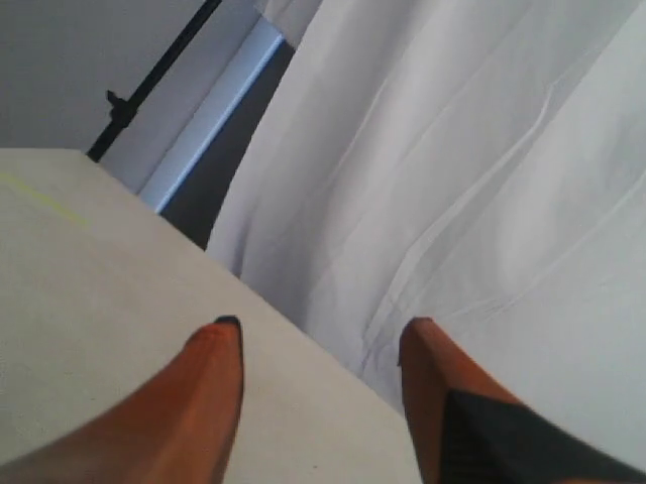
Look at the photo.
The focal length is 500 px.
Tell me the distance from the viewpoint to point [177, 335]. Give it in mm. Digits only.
523
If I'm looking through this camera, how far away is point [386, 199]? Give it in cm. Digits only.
81.4
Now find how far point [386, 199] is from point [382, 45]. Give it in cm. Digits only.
24.2
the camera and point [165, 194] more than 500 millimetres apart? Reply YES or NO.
YES
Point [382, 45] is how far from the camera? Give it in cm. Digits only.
78.4
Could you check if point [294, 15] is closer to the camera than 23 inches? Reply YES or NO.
NO
